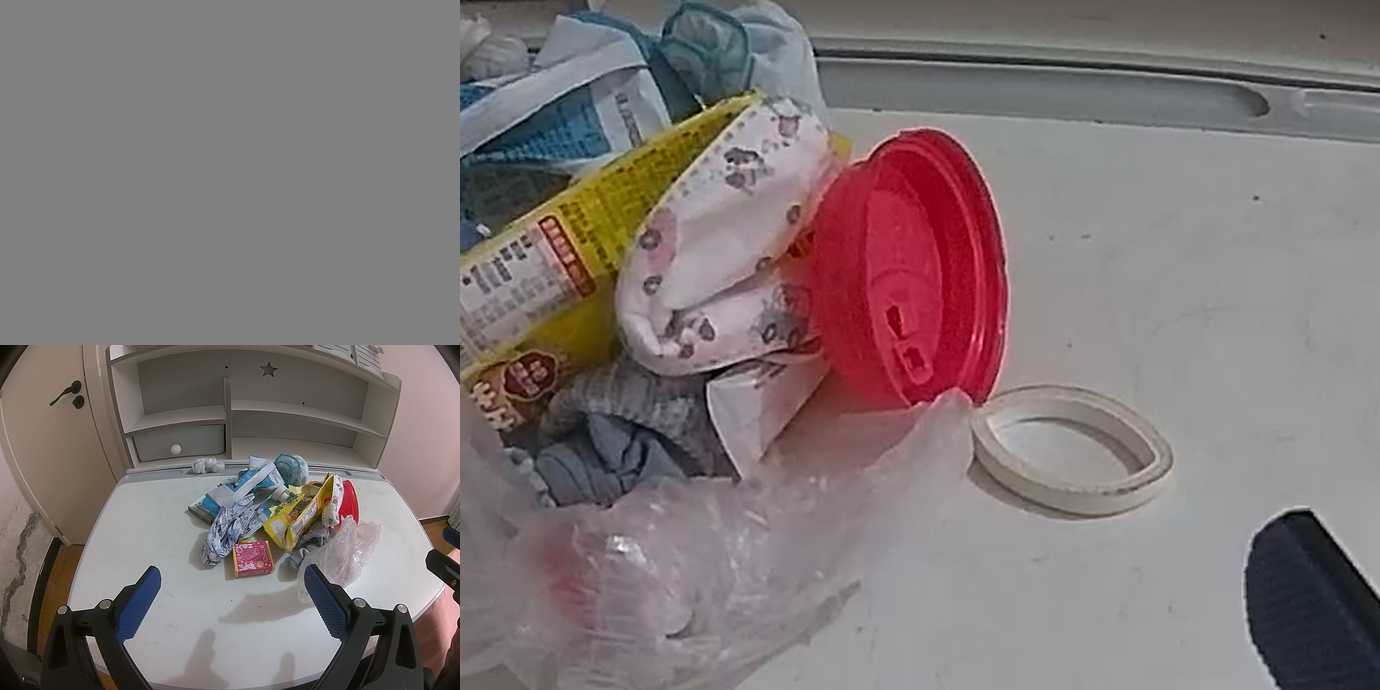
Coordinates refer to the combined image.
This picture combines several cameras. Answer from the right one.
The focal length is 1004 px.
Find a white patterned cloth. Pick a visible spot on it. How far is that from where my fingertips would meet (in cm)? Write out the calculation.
Where the fingertips would meet: at (847, 539), depth ≈ 12.9 cm
White patterned cloth: at (726, 236), depth ≈ 24.9 cm
Forward = object depth - fingertip depth = 24.9 - 12.9 = 12.0 cm
Right of the fingertips ≈ -2.9 cm
Down from the fingertips ≈ -4.3 cm
Distance = √(forward² + right² + down²) = √(12.0² + (-2.9)² + (-4.3)²) = 13.1 cm
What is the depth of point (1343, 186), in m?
0.36
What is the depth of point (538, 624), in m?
0.20
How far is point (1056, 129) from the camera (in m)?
0.40
